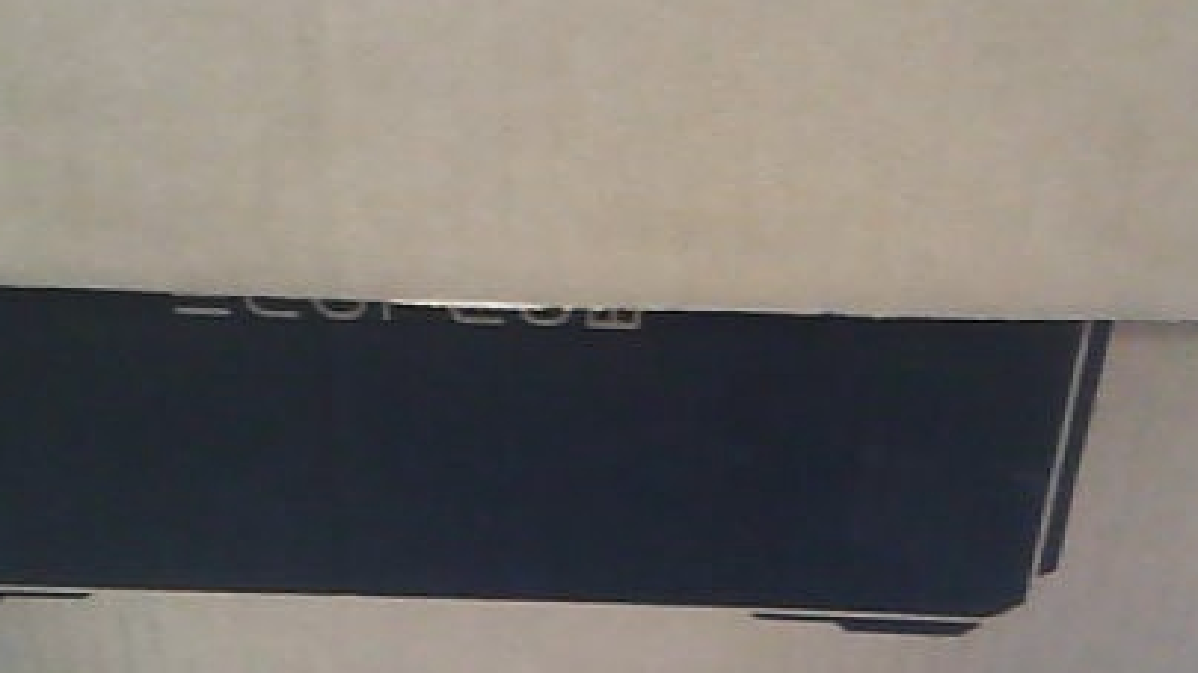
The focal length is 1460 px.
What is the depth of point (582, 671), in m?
0.306
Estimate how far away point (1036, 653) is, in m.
0.303
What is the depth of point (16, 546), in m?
0.289
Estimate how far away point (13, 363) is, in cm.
26.7
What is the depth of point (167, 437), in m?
0.276
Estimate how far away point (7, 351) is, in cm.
26.6
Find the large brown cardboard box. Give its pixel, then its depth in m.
(1098, 229), 0.240 m
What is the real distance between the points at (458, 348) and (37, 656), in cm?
11.9
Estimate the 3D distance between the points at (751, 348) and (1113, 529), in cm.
8.3
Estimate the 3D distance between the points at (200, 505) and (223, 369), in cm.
3.1
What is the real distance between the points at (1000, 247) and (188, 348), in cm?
14.5
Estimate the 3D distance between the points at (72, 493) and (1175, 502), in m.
0.214
